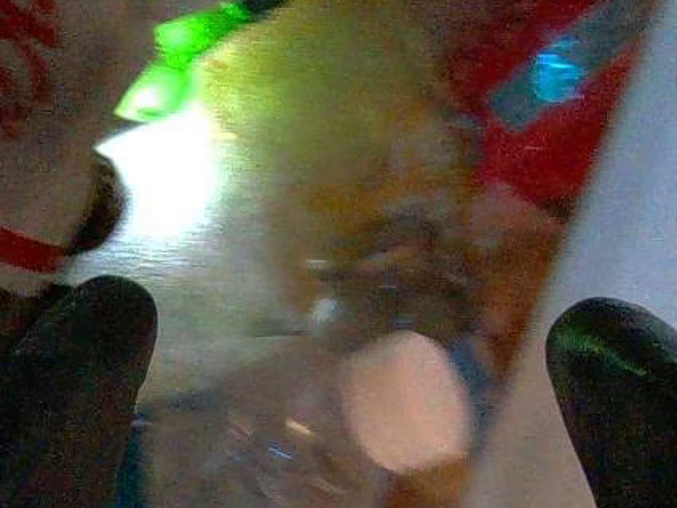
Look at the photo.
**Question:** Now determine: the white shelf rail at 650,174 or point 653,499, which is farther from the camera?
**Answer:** The white shelf rail at 650,174

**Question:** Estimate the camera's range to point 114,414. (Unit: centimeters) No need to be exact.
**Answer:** 8 centimeters

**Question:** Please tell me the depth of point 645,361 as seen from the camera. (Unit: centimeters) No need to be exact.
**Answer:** 8 centimeters

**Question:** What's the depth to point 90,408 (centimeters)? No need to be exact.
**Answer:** 7 centimeters

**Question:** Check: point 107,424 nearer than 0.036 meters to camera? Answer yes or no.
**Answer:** No

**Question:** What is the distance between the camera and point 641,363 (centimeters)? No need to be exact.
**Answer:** 8 centimeters

